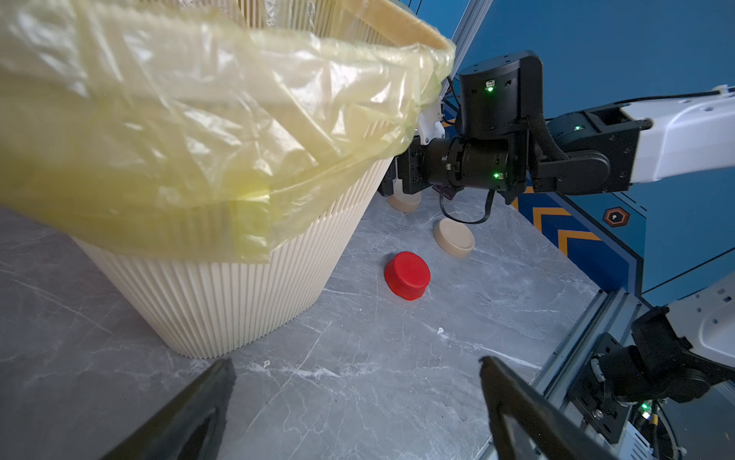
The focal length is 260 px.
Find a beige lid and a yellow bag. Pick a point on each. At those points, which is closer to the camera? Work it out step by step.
Beige lid: at (453, 235), depth ≈ 49.9 cm
Yellow bag: at (190, 128), depth ≈ 6.5 cm
Compare the depths: 6.5 < 49.9
Answer: yellow bag
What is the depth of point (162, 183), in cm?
6.9
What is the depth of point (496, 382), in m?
0.085
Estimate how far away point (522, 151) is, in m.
0.262
